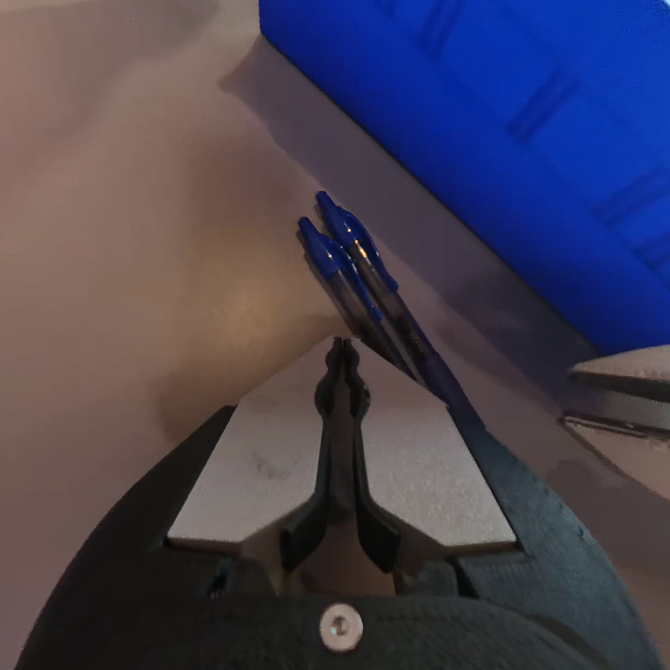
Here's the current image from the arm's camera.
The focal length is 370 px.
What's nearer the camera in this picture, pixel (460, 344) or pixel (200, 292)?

pixel (200, 292)

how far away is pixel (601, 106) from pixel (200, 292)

15.2 centimeters

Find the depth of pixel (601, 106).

12.3 centimeters

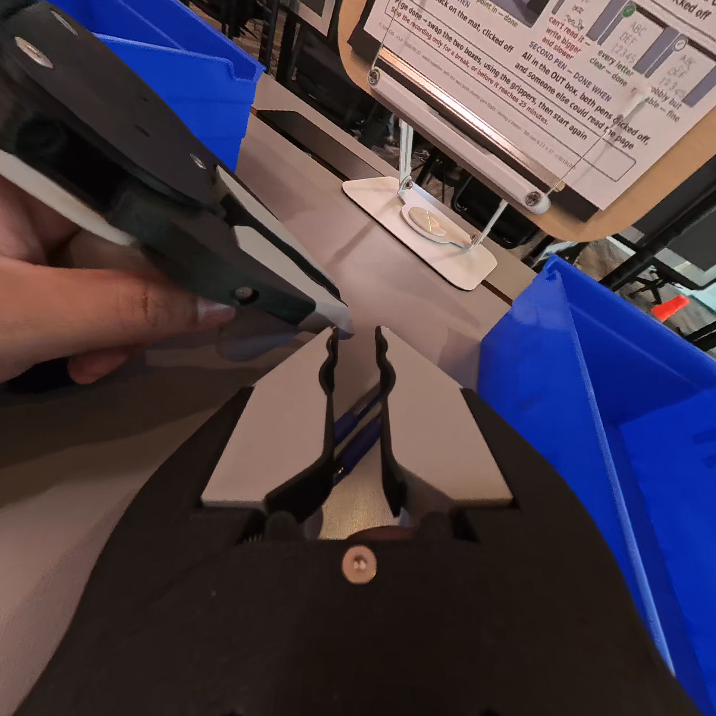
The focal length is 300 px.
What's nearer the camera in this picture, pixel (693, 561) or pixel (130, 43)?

pixel (130, 43)

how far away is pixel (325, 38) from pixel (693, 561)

97.9 centimeters

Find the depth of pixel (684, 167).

22.9 centimeters

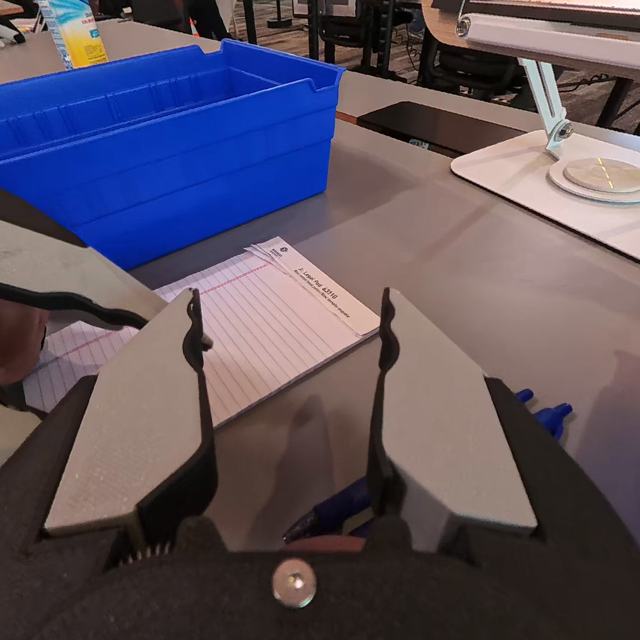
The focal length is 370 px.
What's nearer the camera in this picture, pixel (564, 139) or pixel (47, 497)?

pixel (47, 497)

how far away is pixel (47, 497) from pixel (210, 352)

17.2 centimeters

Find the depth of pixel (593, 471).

17.9 centimeters

